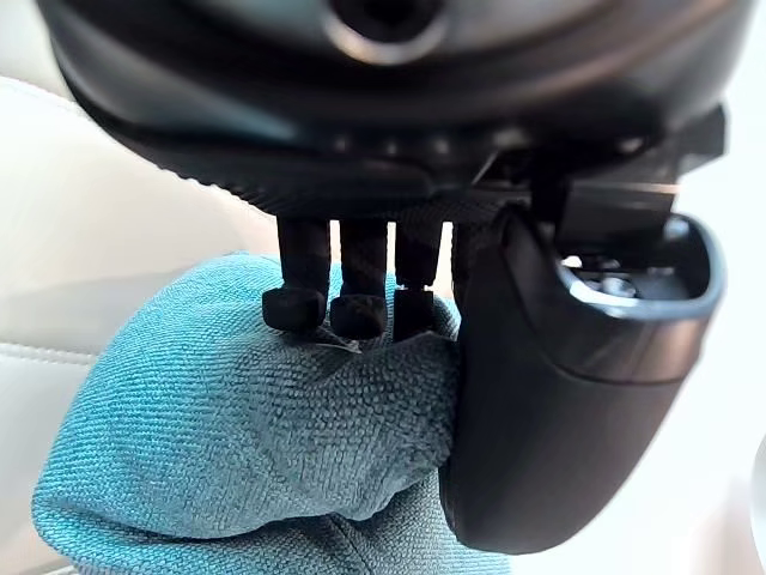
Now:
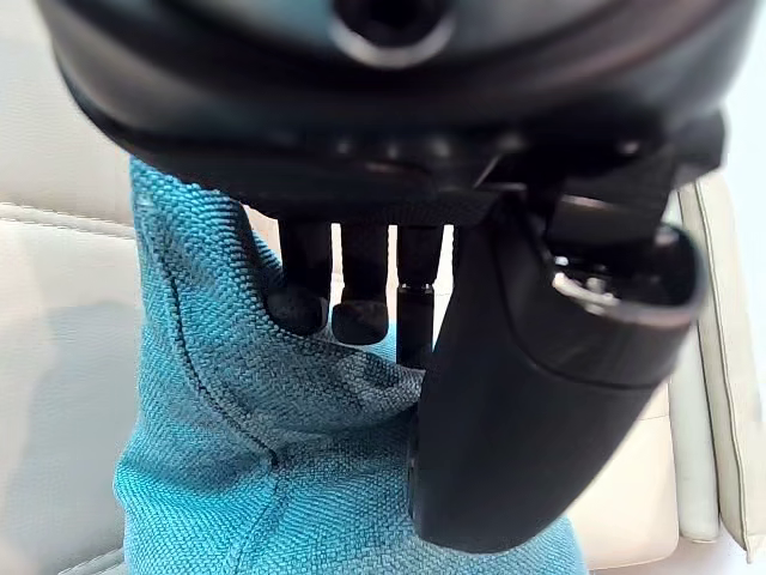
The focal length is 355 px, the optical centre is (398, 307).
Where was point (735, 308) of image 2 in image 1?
hidden
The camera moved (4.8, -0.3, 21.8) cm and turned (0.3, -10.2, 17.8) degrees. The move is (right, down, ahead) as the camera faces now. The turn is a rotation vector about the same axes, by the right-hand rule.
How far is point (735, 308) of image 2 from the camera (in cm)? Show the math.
In image 1: hidden, so can't triangulate
Depth ≈ 52.8 cm
